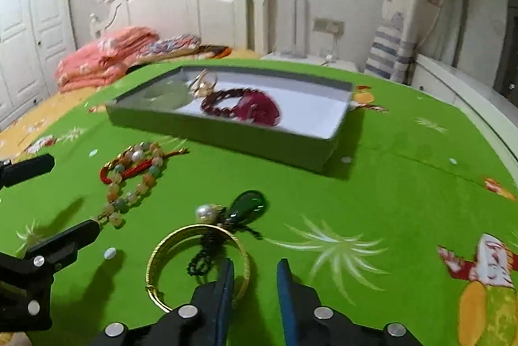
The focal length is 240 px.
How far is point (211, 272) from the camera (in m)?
0.136
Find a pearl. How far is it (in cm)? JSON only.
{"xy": [208, 212], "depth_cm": 15.6}
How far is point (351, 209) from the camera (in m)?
0.164
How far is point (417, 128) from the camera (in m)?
0.255
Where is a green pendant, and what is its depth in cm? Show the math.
Position in the image: (249, 205)
Opposite edges: (225, 220), (264, 197)
Size in the image = √((264 - 225)² + (220 - 197)²) = 45 px
Physical size ≈ 3.2 cm
Depth = focal length × physical size / size in the image = 240 × 3.2 / 45 = 17.1 cm
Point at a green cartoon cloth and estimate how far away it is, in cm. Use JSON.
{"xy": [361, 231], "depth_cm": 15.1}
